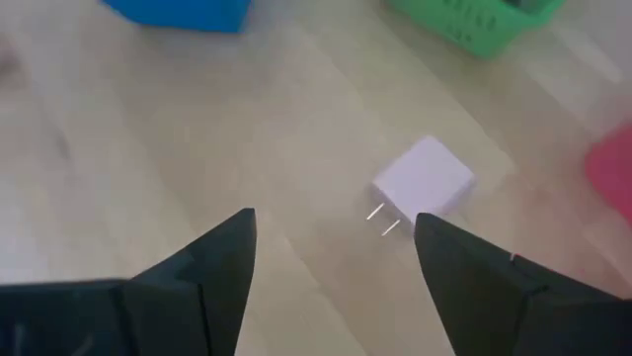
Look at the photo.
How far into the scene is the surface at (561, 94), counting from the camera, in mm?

approximately 206 millimetres

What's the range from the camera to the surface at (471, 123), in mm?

approximately 208 millimetres

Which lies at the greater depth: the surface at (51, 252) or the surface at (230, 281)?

the surface at (51, 252)

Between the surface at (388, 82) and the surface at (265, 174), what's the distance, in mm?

approximately 106 millimetres

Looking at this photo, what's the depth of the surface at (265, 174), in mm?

approximately 214 millimetres

